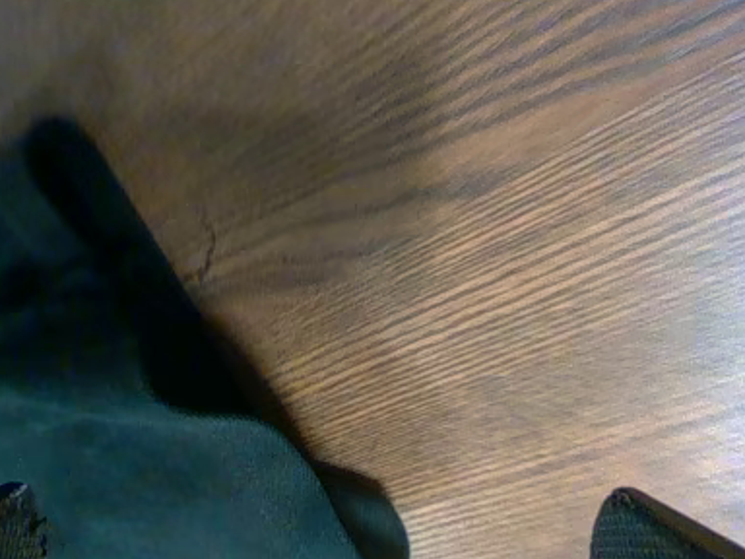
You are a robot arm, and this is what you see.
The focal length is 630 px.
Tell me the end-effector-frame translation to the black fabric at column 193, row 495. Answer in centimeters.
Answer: left: 3.8; down: 6.5; forward: 7.4
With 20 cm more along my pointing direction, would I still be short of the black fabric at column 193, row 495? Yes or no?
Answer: no
